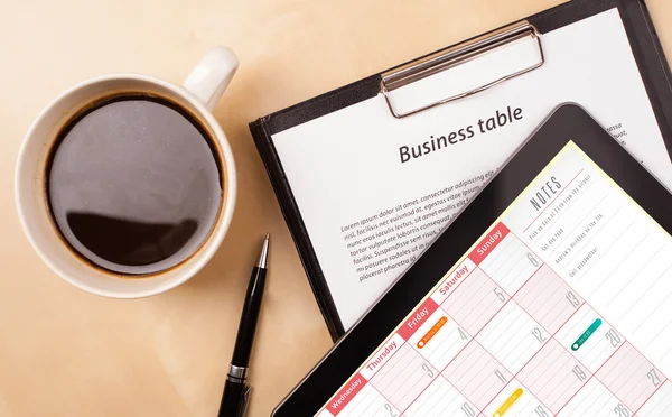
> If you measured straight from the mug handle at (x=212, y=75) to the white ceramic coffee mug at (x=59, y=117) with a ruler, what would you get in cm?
7.7 cm.
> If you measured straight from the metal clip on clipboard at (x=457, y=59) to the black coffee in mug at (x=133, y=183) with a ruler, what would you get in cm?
17.8 cm.
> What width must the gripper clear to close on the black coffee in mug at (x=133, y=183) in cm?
8.7 cm.
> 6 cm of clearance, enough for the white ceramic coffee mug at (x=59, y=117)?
No.
